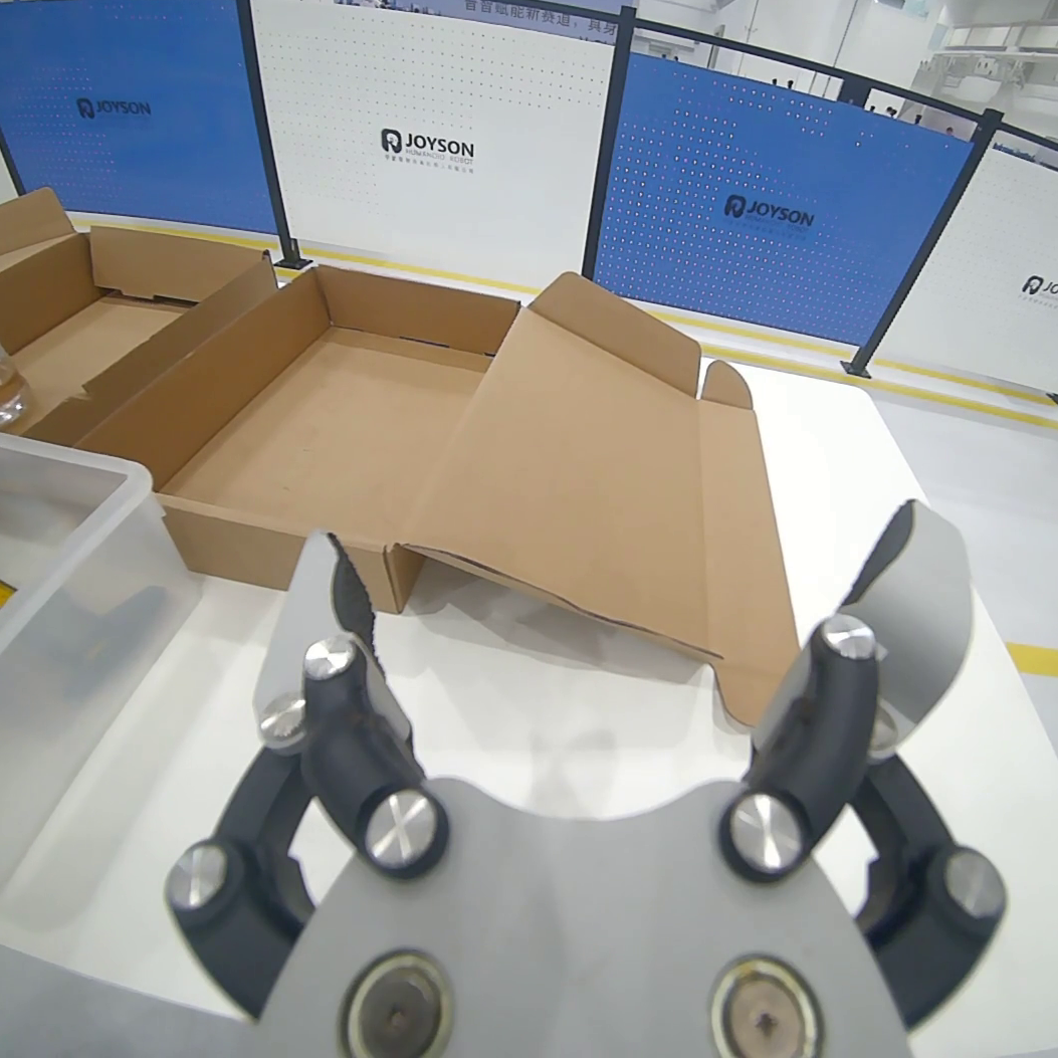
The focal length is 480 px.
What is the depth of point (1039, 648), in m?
1.414
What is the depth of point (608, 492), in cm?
35.9
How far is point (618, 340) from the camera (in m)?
0.487
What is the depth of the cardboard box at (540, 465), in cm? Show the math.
True size ≈ 48.2 cm
Opposite edges: (176, 364), (776, 531)
Size in the image = √((776 − 176)² + (531 − 364)²) = 623 px
Distance = focal length × true size / size in the image = 480 × 48.2 / 623 = 37.1 cm
